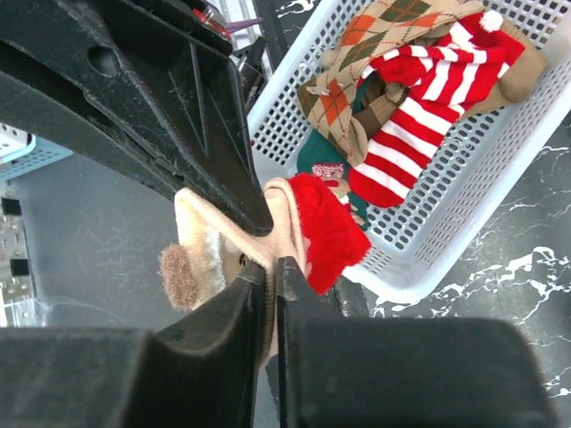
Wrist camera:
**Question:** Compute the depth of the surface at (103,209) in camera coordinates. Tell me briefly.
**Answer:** Looks like 621mm.

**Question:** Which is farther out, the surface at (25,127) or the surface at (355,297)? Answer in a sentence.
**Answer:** The surface at (355,297) is the farther one.

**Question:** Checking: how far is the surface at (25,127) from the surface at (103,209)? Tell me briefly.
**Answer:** Straight line: 532mm.

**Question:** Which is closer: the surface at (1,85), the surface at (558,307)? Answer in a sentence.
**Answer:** The surface at (1,85) is nearer.

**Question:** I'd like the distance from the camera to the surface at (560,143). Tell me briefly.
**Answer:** Roughly 427mm from the viewpoint.

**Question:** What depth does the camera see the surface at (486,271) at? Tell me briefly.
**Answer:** Roughly 440mm from the viewpoint.

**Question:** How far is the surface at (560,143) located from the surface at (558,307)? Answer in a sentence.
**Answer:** That's roughly 182mm.

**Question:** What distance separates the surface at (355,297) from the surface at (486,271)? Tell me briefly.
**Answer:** Straight line: 156mm.

